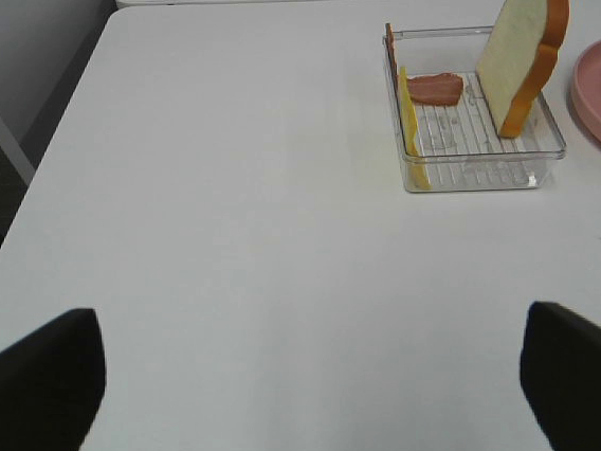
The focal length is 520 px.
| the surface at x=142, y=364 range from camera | 379 millimeters. |
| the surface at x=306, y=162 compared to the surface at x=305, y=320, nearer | The surface at x=305, y=320. |
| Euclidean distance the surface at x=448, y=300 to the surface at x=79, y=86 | 458 millimeters. |
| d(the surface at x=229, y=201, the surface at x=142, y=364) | 158 millimeters. |
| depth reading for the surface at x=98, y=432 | 352 millimeters. |
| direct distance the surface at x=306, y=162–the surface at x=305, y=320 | 166 millimeters. |
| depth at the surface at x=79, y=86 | 587 millimeters. |
